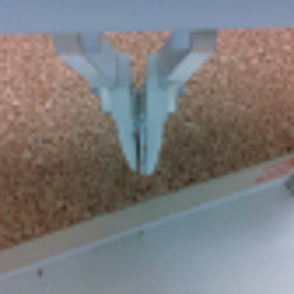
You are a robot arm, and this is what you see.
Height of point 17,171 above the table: 0.0 inches
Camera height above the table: 7.3 inches
